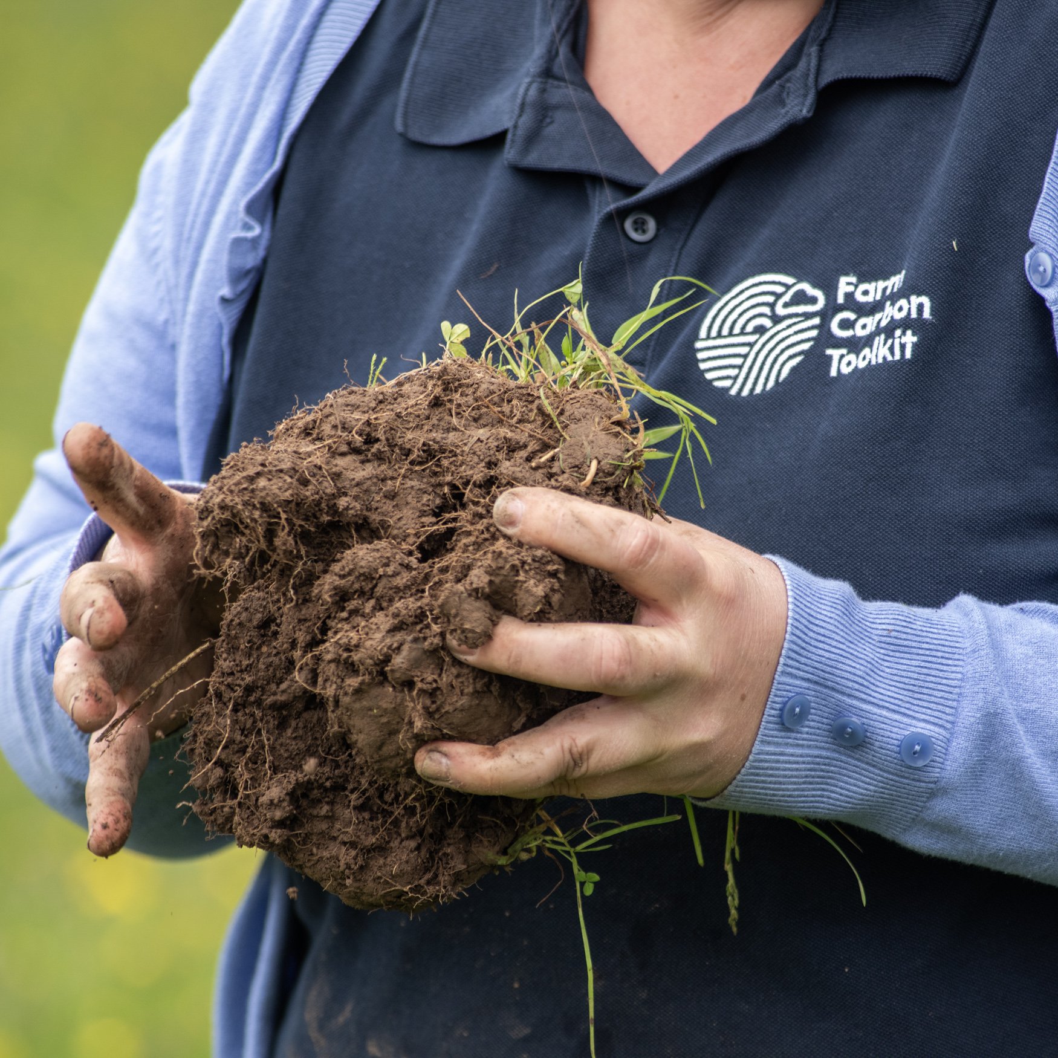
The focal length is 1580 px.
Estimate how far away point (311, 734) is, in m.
0.526
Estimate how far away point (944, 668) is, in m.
0.515
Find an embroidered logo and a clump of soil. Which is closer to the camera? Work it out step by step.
Embroidered logo: at (795, 324), depth ≈ 58.3 cm
Clump of soil: at (385, 616), depth ≈ 48.8 cm
Comparison: 48.8 < 58.3
Closer to the camera: clump of soil
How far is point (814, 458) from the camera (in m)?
0.566
